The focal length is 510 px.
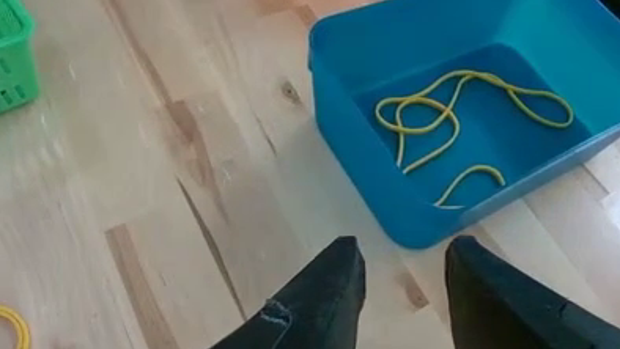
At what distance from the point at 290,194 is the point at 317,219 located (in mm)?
21

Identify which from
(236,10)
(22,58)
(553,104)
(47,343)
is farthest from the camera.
(236,10)

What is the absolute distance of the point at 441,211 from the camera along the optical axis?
0.717 feet

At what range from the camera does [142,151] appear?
0.975ft

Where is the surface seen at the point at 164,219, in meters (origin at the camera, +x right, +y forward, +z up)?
(-0.075, 0.277, -0.023)

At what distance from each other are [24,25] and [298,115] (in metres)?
0.147

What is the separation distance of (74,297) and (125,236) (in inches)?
1.43

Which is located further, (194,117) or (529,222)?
(194,117)

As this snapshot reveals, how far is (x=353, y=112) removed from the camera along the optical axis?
246 millimetres

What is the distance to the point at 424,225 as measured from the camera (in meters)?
0.240

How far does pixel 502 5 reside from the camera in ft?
1.097

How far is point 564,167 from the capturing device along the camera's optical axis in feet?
0.904

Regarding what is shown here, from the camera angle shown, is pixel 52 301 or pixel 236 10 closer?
pixel 52 301

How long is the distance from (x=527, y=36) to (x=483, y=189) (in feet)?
0.417

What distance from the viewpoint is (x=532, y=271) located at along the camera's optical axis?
0.904 ft

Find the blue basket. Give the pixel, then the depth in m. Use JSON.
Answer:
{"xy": [491, 117], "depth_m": 0.327}

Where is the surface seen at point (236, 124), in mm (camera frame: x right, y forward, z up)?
(-43, 312, 30)

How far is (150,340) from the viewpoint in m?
0.246
